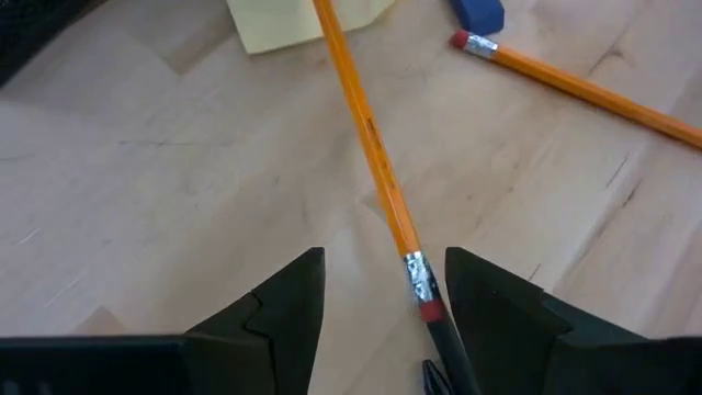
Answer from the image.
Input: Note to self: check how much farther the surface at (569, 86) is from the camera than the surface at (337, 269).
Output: approximately 0.031 m
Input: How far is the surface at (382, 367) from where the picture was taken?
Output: approximately 0.137 m
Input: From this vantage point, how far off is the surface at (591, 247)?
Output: approximately 0.163 m
